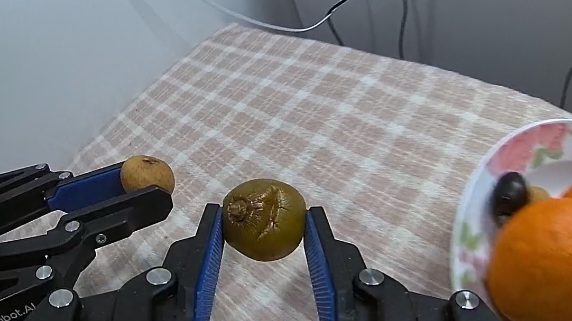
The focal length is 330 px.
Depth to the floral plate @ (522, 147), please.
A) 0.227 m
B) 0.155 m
B)
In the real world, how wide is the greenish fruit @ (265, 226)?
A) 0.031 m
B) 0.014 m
A)
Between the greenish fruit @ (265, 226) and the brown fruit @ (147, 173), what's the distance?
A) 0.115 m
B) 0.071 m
B)
